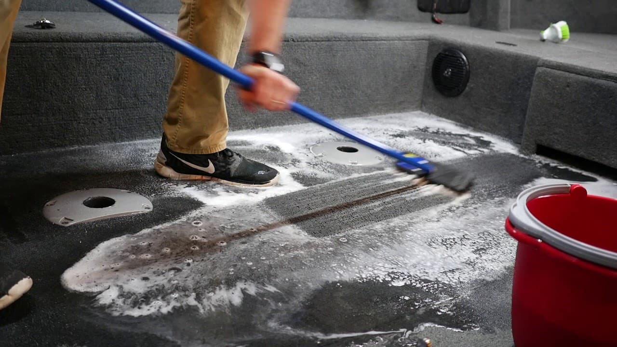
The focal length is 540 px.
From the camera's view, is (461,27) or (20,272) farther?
(461,27)

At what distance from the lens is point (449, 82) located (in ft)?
7.29

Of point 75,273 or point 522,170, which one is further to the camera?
point 522,170

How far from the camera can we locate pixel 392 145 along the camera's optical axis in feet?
6.22

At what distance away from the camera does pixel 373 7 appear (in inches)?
104

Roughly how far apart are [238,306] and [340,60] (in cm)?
134

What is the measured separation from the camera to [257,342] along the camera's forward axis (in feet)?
2.81

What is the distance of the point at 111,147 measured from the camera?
166 cm

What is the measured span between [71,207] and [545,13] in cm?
276

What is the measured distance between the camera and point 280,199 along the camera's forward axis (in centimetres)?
140

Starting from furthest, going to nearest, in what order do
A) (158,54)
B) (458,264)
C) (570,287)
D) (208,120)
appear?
(158,54), (208,120), (458,264), (570,287)

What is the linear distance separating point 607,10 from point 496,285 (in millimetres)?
2667

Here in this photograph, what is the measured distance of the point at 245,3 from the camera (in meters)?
1.32

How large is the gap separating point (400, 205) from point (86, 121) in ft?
3.14

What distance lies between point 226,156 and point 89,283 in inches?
22.8

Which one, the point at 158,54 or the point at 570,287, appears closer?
the point at 570,287

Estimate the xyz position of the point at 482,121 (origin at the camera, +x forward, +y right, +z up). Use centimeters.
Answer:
(214, 69, 21)

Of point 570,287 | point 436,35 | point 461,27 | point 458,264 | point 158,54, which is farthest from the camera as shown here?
point 461,27

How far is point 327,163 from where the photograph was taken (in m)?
1.68

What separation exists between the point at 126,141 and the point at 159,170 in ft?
0.98

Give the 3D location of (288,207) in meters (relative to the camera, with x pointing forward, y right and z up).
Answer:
(1.35, -0.05, -0.09)

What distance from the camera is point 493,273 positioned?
3.67 ft

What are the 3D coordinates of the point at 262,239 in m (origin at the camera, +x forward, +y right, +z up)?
(1.18, -0.10, -0.14)
